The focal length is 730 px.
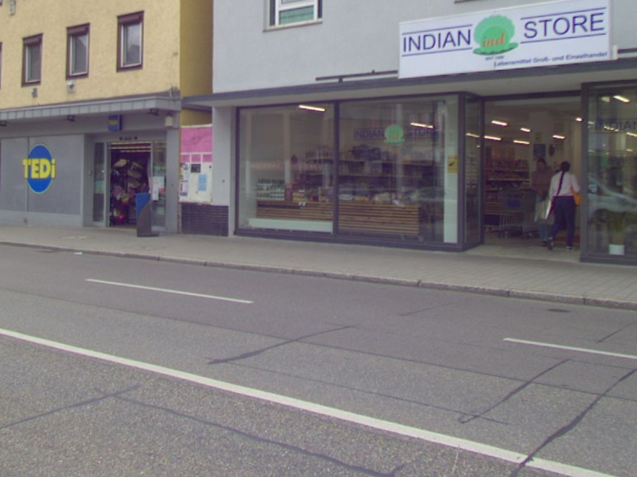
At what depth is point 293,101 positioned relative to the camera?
15.8 m

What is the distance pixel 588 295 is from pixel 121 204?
1447 cm

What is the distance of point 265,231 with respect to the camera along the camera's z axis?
698 inches

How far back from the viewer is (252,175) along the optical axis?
1760cm

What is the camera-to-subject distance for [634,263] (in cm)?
1268

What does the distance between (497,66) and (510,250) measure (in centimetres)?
366

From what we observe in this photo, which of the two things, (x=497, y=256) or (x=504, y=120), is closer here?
(x=497, y=256)

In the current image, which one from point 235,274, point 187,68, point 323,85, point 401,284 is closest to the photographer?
point 401,284

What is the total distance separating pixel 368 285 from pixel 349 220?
5.40 metres

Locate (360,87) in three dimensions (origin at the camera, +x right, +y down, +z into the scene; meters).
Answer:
(0.79, -2.77, 13.75)

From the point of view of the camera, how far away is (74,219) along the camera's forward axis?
2013cm

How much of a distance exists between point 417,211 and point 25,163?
1257 centimetres

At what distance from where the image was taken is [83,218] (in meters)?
20.0

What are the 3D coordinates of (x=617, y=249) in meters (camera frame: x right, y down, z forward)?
(4.89, 0.13, 13.06)

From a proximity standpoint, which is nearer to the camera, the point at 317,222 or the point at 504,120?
the point at 317,222

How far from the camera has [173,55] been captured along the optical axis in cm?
1777

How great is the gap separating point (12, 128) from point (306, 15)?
11096 millimetres

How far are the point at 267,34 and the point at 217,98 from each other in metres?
1.90

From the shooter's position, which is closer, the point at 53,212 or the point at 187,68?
the point at 187,68

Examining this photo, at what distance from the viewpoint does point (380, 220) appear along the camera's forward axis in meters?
15.9

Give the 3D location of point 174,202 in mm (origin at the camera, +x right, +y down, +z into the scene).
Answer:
(-3594, -846, 17927)

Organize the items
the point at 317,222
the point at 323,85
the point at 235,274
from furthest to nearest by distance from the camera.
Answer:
the point at 317,222
the point at 323,85
the point at 235,274

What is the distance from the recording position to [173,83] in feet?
58.4
